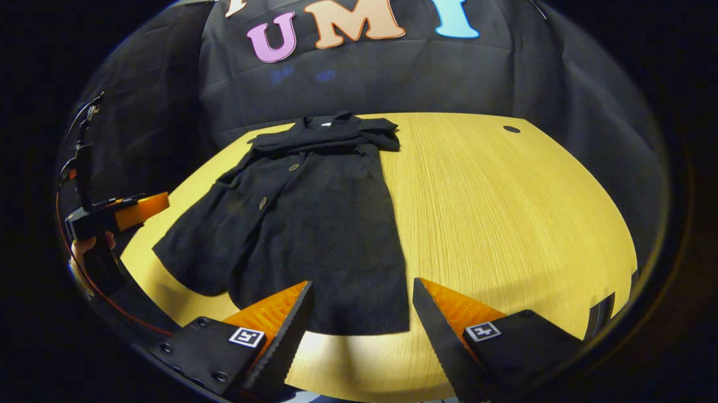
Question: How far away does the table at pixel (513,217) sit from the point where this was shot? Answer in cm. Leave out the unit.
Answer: 21.8

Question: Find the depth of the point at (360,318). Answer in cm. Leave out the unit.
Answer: 15.6

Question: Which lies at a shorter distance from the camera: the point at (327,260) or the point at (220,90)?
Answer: point at (327,260)

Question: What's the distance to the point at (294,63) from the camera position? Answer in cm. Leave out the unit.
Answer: 68.9

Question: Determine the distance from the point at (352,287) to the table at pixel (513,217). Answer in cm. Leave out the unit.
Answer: 22.0

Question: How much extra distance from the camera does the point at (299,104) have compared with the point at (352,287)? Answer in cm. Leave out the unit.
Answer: 64.5

